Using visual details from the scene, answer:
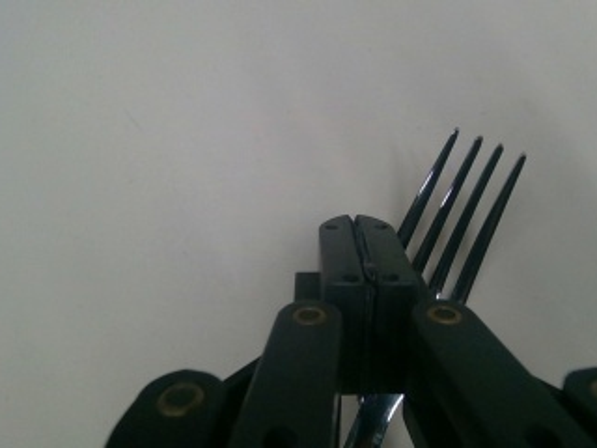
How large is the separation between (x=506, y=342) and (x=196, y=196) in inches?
3.81

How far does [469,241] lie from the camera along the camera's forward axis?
112mm

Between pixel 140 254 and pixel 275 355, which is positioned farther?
pixel 140 254

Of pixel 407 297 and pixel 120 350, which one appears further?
pixel 120 350

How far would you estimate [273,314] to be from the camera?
114 mm

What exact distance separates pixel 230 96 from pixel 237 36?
0.071 ft

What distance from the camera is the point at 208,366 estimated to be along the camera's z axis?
114 mm

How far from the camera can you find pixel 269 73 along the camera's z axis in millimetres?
130

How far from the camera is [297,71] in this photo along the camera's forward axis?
0.13 metres

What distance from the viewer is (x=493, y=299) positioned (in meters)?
0.11

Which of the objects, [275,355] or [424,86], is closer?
[275,355]

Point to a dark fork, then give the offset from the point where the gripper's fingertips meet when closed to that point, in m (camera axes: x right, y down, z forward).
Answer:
(459, 219), offset (0.032, -0.008, 0.001)

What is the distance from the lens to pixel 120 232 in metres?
0.12

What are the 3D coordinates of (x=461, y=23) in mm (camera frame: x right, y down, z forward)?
(51, -63, 124)

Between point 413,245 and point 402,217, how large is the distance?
0.46 inches

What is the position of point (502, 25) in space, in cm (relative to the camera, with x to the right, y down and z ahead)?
(6.4, -6.2, 12.2)

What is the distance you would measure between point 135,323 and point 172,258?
0.02 metres

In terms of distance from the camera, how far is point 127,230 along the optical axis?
125 millimetres
